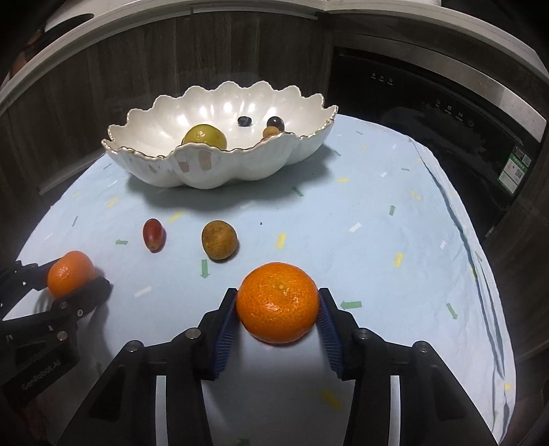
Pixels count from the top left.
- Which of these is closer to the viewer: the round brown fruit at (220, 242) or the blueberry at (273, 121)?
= round brown fruit
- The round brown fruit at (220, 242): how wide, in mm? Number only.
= 25
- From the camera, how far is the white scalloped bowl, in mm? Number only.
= 230
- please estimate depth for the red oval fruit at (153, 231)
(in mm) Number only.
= 146
